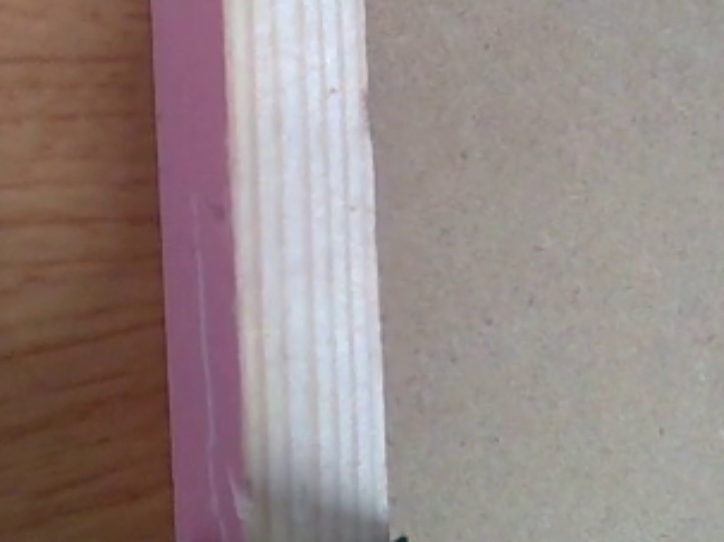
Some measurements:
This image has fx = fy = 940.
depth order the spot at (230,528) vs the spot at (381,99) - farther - The spot at (381,99).
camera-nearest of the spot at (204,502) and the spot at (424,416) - The spot at (204,502).
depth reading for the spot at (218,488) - 0.09m.
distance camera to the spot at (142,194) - 0.10m.
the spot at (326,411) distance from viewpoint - 0.09m.
